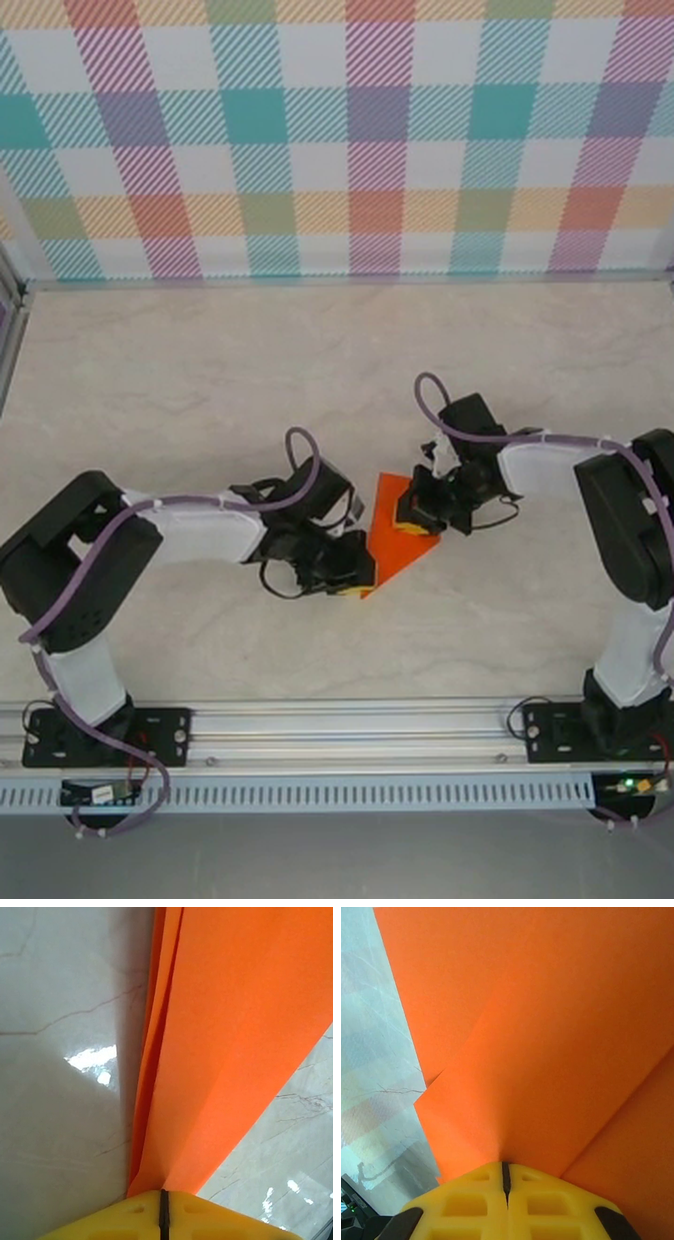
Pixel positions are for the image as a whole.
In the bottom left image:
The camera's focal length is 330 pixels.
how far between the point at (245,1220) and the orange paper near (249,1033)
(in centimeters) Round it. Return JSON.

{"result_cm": 4}

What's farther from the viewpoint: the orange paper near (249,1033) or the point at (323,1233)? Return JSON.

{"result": "point at (323,1233)"}

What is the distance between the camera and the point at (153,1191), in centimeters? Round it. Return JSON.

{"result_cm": 9}

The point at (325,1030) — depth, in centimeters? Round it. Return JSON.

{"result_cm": 11}

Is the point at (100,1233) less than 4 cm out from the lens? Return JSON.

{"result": false}

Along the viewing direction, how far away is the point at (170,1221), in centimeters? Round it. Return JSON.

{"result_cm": 7}

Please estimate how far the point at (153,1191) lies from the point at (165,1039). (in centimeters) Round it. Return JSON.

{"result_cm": 4}

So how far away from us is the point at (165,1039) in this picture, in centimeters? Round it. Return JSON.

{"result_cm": 7}

